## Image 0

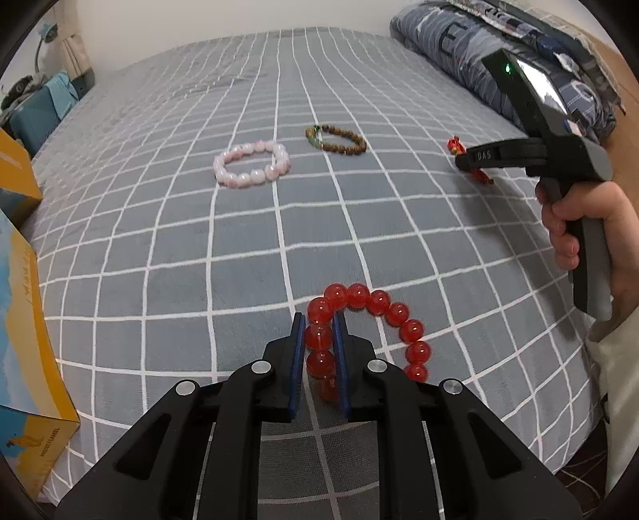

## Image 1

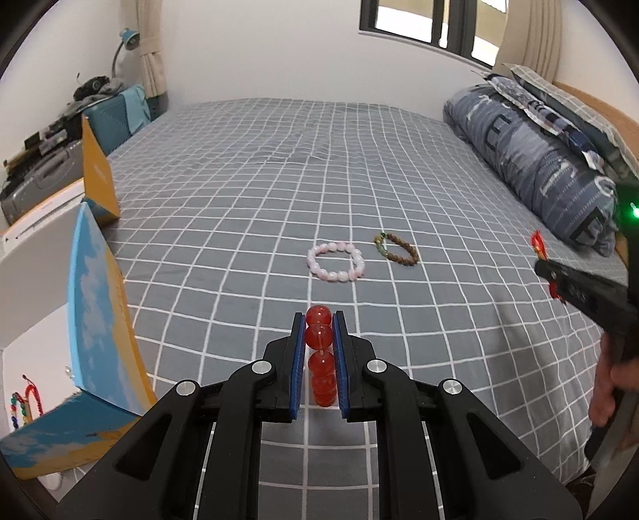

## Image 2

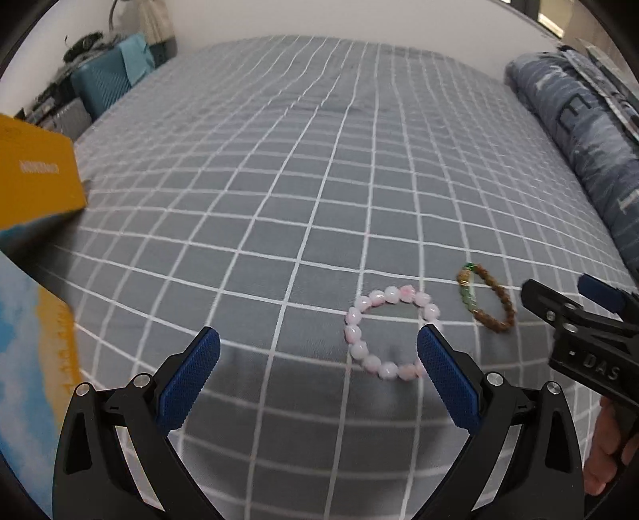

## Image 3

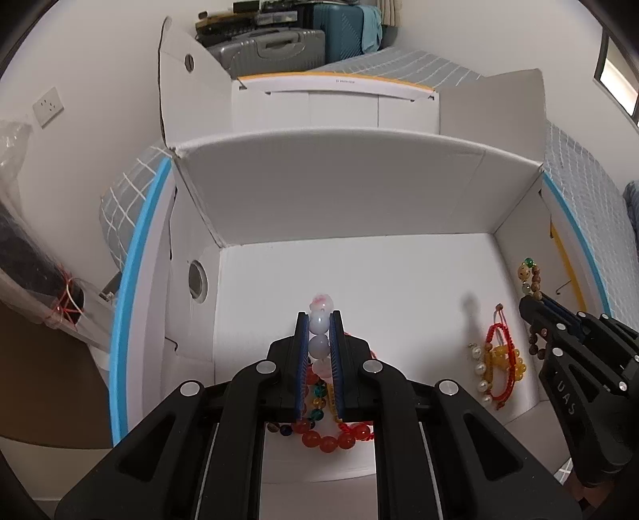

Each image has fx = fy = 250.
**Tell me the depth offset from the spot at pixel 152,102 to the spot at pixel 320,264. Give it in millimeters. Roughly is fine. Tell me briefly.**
About -292 millimeters.

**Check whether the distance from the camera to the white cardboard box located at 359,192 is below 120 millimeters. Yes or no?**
no

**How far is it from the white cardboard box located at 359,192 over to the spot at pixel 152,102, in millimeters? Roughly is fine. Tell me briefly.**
That's roughly 788 millimeters.

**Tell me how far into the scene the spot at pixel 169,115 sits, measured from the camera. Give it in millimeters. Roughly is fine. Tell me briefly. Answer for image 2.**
388 millimeters, roughly.

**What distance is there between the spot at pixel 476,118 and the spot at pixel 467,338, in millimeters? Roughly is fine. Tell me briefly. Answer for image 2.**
About 555 millimeters.

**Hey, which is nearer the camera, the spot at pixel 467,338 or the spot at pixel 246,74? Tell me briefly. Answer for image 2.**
The spot at pixel 467,338, by the look of it.

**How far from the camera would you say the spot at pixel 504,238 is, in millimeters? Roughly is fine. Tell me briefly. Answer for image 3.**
Estimated at 235 millimeters.

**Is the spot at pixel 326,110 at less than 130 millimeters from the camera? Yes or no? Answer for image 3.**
no

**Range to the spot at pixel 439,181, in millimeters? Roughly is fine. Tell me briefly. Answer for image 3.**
It's 181 millimeters away.

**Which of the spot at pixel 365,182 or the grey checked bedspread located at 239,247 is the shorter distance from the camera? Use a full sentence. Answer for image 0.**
The closer one is the grey checked bedspread located at 239,247.

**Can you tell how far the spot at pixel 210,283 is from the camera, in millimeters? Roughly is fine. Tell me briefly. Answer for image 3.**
200 millimeters, roughly.

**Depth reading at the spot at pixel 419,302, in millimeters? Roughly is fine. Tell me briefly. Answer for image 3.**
It's about 212 millimeters away.

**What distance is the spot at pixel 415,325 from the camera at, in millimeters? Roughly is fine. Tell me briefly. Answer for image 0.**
Its depth is about 130 millimeters.

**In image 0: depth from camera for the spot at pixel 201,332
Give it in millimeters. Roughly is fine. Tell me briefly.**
About 128 millimeters from the camera.

